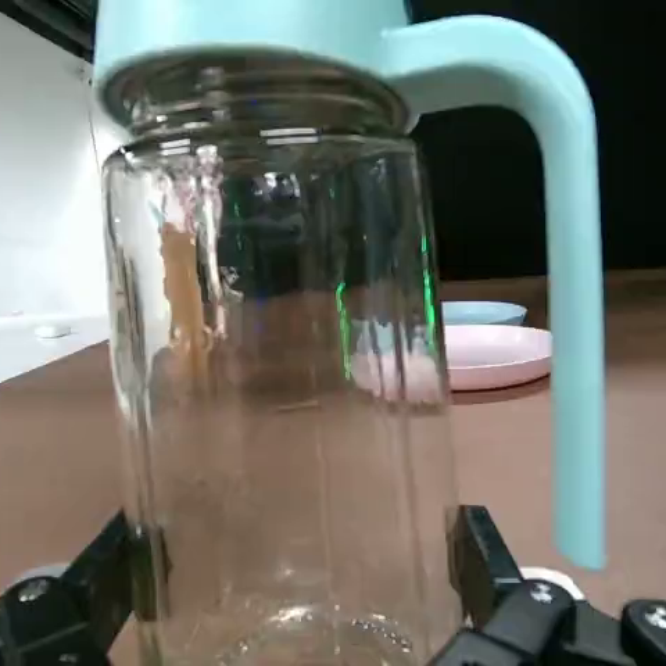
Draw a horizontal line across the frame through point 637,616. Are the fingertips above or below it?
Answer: Above
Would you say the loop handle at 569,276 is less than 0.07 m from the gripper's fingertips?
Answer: No
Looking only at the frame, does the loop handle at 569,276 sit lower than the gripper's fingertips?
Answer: No
